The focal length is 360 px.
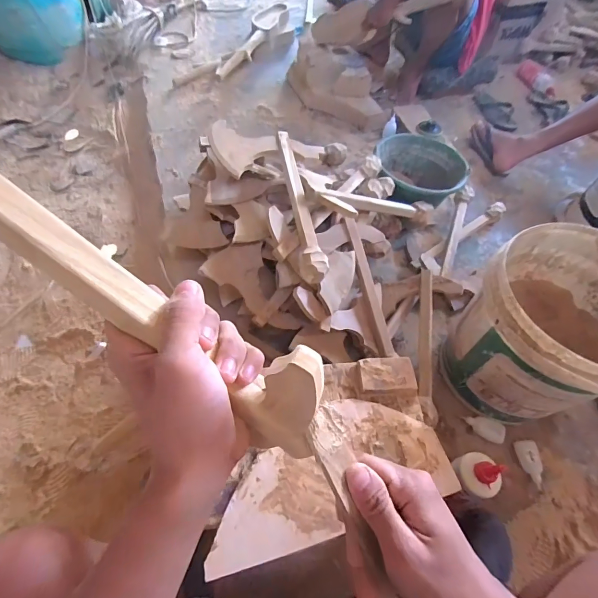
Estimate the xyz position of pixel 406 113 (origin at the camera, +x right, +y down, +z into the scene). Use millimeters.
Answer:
(403, -695, 1342)

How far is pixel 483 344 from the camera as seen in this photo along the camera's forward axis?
25.77 inches

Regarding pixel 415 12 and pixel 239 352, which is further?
pixel 415 12

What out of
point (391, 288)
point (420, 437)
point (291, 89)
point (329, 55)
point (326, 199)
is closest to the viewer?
point (420, 437)

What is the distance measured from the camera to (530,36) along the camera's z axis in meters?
1.482

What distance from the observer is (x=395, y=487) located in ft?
0.852

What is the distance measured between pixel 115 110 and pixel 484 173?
140.5 centimetres

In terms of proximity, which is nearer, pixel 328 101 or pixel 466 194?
pixel 466 194

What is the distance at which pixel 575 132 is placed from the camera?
3.540 feet

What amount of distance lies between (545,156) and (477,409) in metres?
0.999

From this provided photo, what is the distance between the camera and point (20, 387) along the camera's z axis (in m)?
0.853

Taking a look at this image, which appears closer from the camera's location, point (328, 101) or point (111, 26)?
point (328, 101)

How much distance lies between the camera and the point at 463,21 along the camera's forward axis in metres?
1.099

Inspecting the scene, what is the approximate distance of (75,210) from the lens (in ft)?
3.802

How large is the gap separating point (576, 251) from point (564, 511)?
20.30 inches

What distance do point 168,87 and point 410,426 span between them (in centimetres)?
152.3

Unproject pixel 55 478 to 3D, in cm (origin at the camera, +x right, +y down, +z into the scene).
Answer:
(-50.0, 36.9, 73.7)

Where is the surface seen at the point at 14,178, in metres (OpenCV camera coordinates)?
(-0.954, -0.405, 1.205)

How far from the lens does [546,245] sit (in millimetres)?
700

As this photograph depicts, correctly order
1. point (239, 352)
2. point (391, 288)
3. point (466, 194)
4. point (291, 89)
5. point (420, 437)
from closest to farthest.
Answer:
point (239, 352) → point (420, 437) → point (391, 288) → point (466, 194) → point (291, 89)

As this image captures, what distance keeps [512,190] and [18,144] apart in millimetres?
1771

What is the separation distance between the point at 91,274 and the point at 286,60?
1761 millimetres

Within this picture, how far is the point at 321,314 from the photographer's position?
29.33 inches
